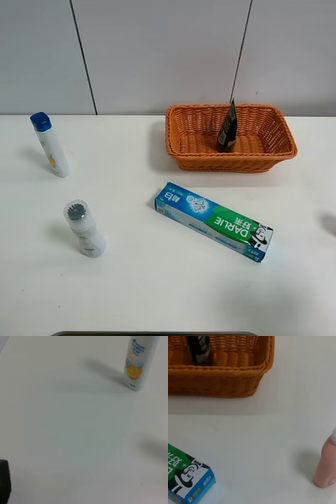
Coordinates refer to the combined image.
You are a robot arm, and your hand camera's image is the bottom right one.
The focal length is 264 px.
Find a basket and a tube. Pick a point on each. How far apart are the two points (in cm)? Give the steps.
Basket: pixel (196, 381), depth ≈ 45.9 cm
Tube: pixel (199, 347), depth ≈ 47.6 cm
Difference across the image ≈ 6.5 cm
Depth difference = 47.6 - 45.9 = 1.7 cm
Straight-line distance = √(difference across the image² + depth difference²) = √(6.5² + 1.7²) = 6.7 cm
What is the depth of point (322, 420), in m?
0.477
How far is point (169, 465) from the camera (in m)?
0.375
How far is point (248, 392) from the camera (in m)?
0.492
